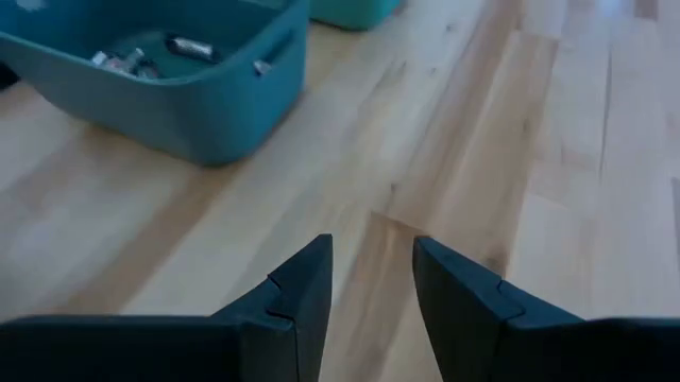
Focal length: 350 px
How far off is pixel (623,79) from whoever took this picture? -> 293 mm
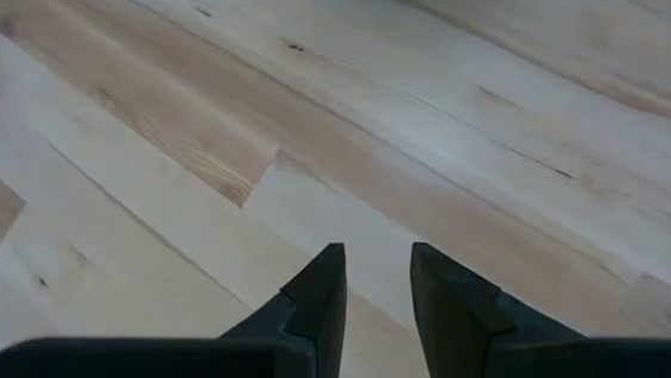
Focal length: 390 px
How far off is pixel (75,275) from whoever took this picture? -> 257 mm
